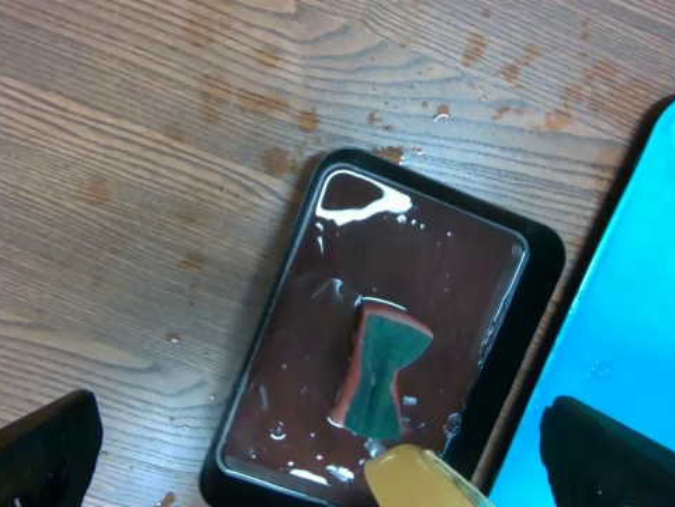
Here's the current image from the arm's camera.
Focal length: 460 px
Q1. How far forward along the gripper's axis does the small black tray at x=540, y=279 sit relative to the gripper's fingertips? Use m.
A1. About 0.221 m

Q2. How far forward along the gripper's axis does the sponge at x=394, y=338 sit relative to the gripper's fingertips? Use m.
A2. About 0.197 m

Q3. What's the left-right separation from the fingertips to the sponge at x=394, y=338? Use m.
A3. Right by 0.052 m

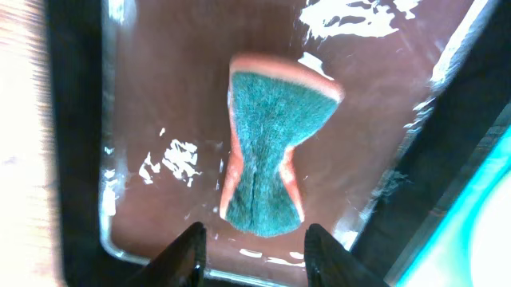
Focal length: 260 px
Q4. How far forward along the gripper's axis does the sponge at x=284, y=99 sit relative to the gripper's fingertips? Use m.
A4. About 0.039 m

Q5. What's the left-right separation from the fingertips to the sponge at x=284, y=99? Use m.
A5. Right by 0.013 m

